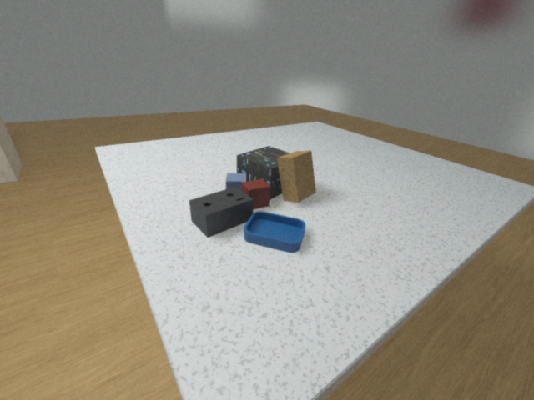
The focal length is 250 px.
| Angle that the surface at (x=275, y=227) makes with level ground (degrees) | 1 |
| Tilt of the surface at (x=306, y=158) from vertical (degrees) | 17 |
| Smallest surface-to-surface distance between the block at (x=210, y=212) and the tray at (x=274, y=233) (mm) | 6 |
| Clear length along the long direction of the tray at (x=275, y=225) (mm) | 93 |
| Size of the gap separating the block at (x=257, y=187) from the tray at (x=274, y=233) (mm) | 38 |
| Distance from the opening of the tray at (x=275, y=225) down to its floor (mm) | 16 |
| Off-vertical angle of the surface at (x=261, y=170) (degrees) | 1 |
